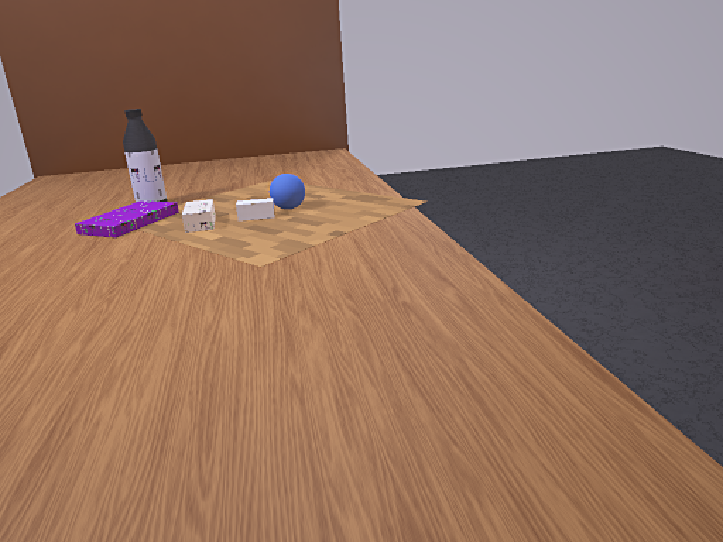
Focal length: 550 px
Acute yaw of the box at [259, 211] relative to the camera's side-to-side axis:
7 deg
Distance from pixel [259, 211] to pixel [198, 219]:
10.7 cm
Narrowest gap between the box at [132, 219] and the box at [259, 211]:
14.6 cm
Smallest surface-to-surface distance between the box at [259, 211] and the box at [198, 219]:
4.1 cm
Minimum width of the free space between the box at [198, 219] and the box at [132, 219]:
5.6 cm
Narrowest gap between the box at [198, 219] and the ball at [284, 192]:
10.3 cm
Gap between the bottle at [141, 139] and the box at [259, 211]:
21.6 cm
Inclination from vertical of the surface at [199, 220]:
1 deg
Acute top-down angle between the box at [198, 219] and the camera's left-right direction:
78 deg
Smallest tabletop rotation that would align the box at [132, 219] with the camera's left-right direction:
68 deg
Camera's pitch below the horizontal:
21 deg
